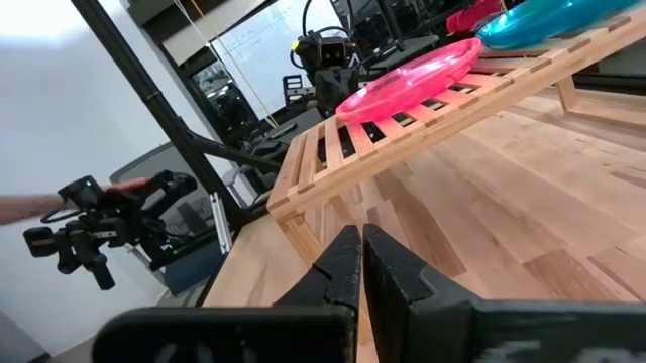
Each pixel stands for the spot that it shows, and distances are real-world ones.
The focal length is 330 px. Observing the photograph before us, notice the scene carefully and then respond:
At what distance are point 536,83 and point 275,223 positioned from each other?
1.917 ft

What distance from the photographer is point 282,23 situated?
3.202m

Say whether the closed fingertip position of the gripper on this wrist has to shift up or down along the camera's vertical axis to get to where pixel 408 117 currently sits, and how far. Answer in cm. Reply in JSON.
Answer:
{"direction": "up", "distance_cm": 7.3}

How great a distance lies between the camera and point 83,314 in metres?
2.696

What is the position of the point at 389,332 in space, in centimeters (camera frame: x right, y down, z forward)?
(1.3, 3.3, 7.2)

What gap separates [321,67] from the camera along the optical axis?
58.7 cm

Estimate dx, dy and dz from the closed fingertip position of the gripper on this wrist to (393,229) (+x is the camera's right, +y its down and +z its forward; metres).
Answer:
(0.079, 0.047, 0.347)

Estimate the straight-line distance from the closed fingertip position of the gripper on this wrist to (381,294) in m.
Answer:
0.033

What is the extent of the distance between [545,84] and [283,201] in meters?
0.210

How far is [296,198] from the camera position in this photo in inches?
10.16

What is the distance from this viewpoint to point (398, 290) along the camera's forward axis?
0.064 metres

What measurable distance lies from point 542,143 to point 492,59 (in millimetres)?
216

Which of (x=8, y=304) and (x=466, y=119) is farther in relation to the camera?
(x=8, y=304)

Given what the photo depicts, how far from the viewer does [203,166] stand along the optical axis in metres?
0.781

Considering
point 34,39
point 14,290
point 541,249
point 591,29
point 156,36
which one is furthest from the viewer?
point 156,36

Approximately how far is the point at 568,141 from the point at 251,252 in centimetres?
55.5

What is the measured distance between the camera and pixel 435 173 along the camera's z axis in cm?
53.4

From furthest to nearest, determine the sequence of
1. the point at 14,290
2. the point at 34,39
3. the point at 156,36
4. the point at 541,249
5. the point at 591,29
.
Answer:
the point at 156,36
the point at 14,290
the point at 34,39
the point at 541,249
the point at 591,29

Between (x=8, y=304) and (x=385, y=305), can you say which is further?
(x=8, y=304)

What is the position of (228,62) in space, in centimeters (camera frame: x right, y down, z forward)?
(-103.3, -124.0, 335.2)

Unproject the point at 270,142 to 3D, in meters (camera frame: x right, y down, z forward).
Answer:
(-0.213, -0.144, 1.182)

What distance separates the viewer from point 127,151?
2448 mm

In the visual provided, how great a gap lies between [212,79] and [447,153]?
336.5 cm

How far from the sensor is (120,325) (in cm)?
3.5

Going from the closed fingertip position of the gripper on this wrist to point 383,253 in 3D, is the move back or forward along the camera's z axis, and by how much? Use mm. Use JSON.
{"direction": "back", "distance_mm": 28}

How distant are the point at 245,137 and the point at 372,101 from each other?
342.9cm

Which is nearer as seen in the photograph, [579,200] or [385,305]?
[385,305]
